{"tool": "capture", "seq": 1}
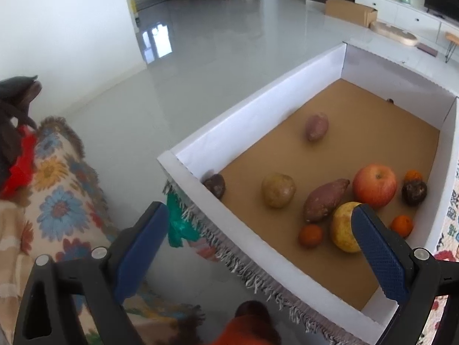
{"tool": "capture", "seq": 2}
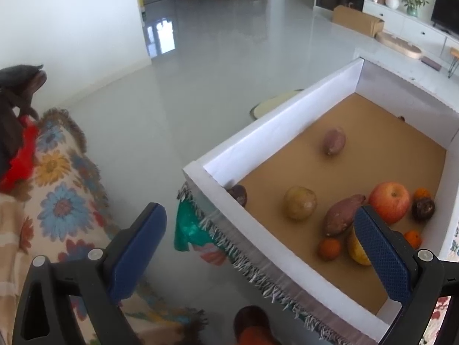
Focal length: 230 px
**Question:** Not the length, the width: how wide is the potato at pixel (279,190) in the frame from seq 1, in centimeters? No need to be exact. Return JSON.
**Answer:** {"estimate_cm": 5}

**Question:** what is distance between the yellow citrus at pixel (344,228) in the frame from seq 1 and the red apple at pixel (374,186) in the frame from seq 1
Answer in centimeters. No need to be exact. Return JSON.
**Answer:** {"estimate_cm": 8}

